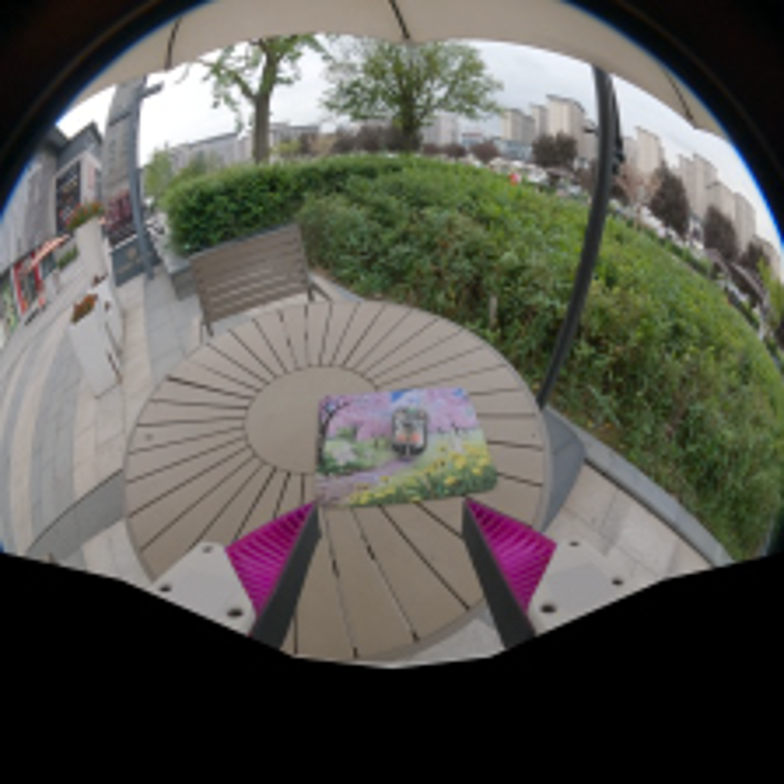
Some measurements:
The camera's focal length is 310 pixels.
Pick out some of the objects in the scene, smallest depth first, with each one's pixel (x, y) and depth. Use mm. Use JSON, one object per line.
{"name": "colorful floral placemat", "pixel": [411, 446], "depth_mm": 462}
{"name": "brown slatted chair", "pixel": [243, 274], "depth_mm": 1107}
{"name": "green tree", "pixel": [288, 148], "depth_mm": 3904}

